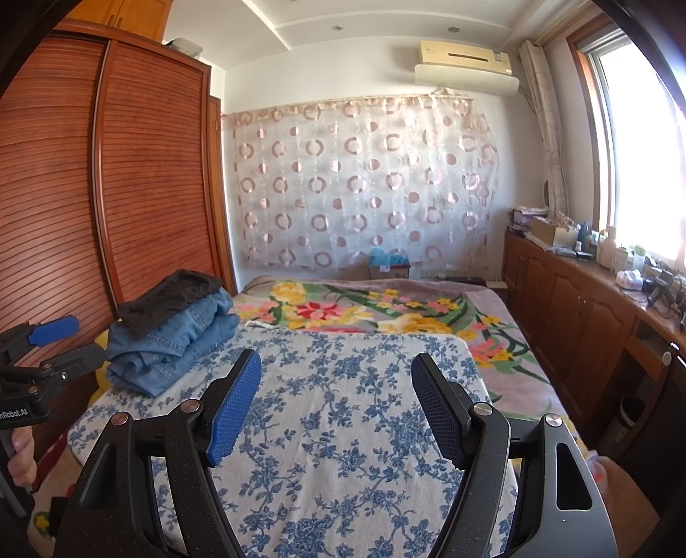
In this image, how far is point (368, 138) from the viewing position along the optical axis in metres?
1.866

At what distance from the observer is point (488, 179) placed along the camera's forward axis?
1.753 metres

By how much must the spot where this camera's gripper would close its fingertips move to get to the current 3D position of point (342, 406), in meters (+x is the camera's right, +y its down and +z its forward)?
(0.010, 0.144, 0.234)

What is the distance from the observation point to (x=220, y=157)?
2065 mm

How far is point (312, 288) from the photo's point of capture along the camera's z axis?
1493 millimetres

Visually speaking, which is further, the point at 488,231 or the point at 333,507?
the point at 488,231

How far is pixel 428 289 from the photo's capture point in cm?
139.0

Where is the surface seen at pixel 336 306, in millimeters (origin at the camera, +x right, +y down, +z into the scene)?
(6, 112, 1322)

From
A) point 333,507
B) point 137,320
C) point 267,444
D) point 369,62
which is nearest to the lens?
point 333,507

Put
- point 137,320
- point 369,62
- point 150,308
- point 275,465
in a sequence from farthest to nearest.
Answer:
point 369,62, point 150,308, point 137,320, point 275,465

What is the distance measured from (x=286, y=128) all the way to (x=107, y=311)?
192.1 centimetres

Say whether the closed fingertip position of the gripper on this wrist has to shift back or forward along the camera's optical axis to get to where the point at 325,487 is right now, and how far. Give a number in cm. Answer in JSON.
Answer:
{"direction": "forward", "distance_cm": 10.7}

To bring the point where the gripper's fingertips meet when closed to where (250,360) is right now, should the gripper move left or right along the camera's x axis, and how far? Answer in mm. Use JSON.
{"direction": "left", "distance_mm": 37}

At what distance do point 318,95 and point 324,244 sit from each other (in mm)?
1323

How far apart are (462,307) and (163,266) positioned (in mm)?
1429

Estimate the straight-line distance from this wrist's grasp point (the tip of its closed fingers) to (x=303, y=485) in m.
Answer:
0.226

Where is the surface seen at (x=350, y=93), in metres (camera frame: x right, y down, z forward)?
(0.122, -1.565, 1.763)

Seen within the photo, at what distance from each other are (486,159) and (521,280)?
997 millimetres

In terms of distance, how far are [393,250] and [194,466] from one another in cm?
218.7

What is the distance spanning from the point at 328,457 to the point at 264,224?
221.7cm

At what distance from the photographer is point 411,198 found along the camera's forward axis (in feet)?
6.476

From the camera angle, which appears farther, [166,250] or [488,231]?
[488,231]

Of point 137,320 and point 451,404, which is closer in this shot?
point 451,404

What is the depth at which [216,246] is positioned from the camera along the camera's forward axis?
1.403 metres

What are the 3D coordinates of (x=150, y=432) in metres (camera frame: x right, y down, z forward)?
(-0.061, 0.049, 0.061)

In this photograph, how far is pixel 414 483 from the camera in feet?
0.750

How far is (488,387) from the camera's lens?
26.60 inches
